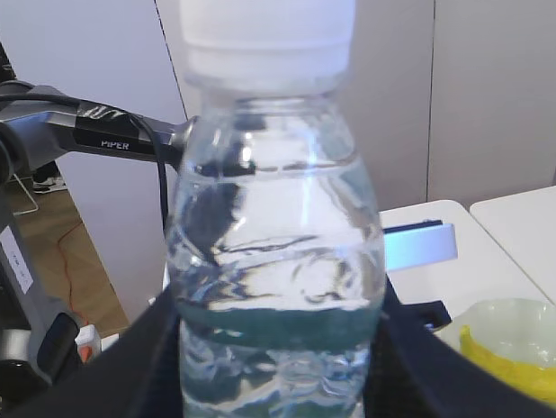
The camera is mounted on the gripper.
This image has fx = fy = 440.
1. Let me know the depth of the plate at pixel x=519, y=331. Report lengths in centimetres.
58.3 cm
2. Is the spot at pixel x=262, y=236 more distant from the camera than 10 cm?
no
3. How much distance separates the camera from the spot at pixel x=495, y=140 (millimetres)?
1231 mm
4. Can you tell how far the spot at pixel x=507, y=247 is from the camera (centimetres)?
77.2 cm
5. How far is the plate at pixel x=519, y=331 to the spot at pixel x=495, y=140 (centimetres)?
79.3 cm
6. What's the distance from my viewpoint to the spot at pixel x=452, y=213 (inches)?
34.0 in
